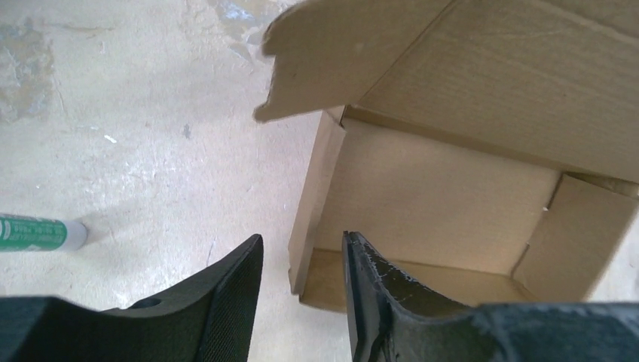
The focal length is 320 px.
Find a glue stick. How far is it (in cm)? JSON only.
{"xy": [29, 234], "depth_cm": 16.8}
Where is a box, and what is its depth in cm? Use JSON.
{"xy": [473, 166], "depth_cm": 21.7}
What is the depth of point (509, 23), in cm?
8.2
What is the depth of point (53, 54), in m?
0.237
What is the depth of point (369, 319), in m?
0.079
